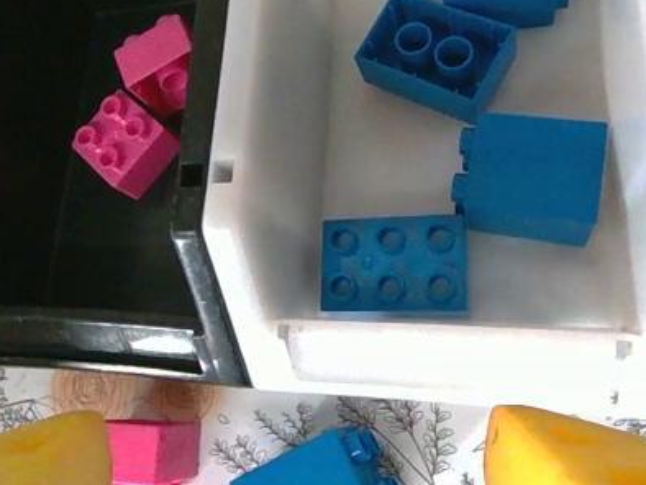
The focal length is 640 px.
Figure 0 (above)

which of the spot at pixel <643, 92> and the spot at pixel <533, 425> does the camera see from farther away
The spot at pixel <643, 92>.
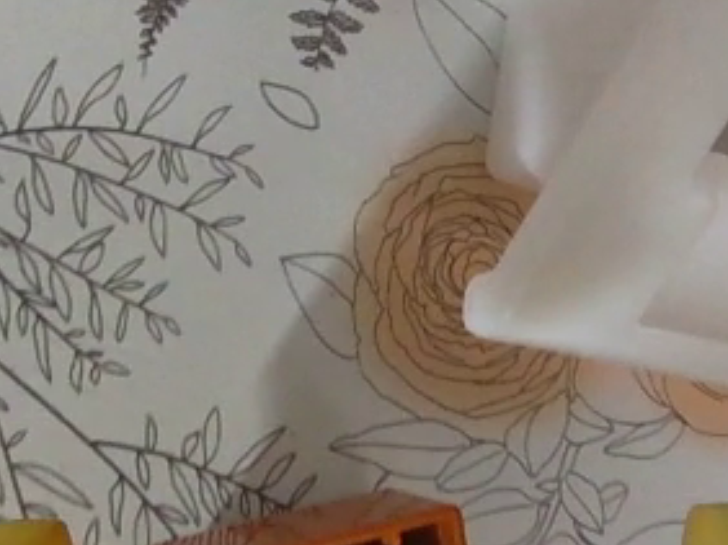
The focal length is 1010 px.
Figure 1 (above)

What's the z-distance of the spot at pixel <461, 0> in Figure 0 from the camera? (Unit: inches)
Around 8.8 inches.
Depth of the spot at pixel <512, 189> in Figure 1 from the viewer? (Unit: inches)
Around 5.7 inches.
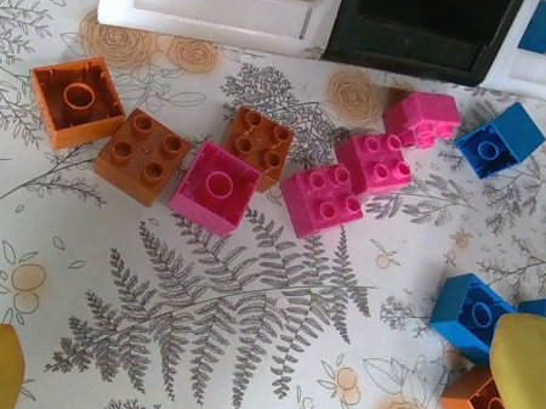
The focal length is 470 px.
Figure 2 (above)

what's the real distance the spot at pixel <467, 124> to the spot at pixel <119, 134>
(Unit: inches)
Around 9.7 inches.
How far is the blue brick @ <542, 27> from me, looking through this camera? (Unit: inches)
Around 14.0 inches.
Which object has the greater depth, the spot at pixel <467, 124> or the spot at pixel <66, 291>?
The spot at pixel <467, 124>.
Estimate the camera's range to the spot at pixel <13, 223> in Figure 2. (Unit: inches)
Around 7.7 inches.
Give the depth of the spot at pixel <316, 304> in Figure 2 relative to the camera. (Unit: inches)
Around 9.7 inches.
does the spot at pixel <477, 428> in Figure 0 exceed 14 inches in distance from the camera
No.
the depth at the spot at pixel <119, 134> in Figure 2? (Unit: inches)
Around 8.1 inches.
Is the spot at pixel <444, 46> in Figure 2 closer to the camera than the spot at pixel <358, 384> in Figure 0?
No.
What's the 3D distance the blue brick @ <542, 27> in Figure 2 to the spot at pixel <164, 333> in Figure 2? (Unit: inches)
Around 13.7 inches.
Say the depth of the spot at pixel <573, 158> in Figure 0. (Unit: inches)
Around 7.6 inches.
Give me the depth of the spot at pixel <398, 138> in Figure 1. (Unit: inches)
Around 5.5 inches.
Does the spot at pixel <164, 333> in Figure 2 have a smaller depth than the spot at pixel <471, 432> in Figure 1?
No.
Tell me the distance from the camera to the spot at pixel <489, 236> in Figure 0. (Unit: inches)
Around 8.9 inches.
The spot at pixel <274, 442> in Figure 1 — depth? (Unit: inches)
Around 5.1 inches.
